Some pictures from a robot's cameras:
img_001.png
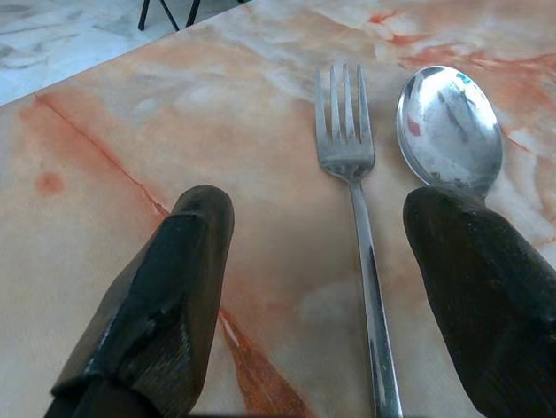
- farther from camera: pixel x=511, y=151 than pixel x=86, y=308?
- Yes
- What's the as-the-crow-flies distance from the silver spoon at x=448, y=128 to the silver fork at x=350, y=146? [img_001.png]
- I get 4 cm.
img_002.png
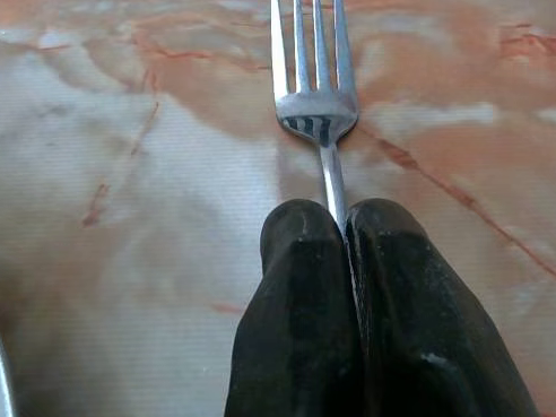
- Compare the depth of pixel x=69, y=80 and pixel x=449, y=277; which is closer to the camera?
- Pixel x=449, y=277 is closer.
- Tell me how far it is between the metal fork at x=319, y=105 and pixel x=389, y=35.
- approx 4 cm
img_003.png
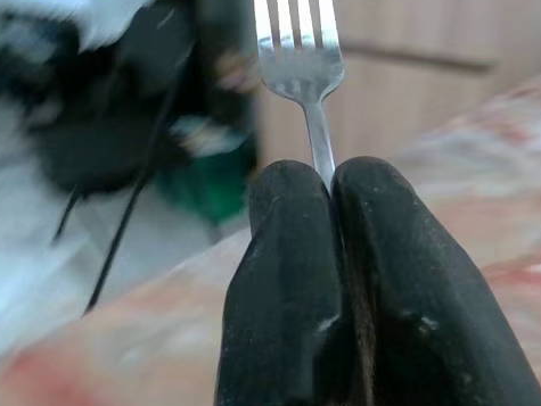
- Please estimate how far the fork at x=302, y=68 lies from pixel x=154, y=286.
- I'd say 19 cm.
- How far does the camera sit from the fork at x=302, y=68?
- 12 cm.
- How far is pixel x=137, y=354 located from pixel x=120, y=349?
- It comes to 1 cm.
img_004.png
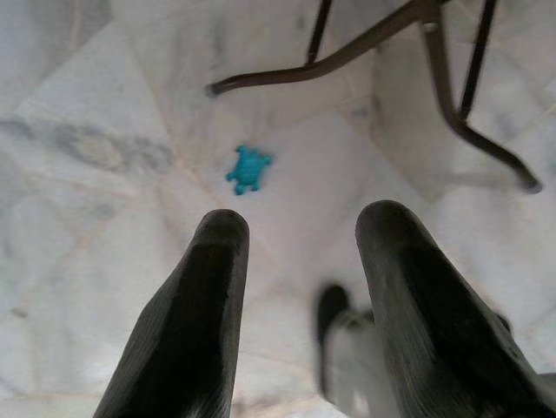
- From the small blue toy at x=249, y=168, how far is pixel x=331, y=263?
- ~23 cm
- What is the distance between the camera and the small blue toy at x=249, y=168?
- Close to 67 cm.
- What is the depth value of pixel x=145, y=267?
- Around 67 cm.
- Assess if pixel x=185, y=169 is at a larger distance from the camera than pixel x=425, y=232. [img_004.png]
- Yes
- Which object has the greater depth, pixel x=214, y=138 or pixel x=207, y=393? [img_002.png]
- Pixel x=214, y=138 is deeper.
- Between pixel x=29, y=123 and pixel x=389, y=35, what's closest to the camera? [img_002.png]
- Pixel x=29, y=123 is in front.
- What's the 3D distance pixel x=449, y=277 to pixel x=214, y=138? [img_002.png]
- About 8 cm.
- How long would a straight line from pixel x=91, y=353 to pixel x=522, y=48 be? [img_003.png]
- roughly 85 cm
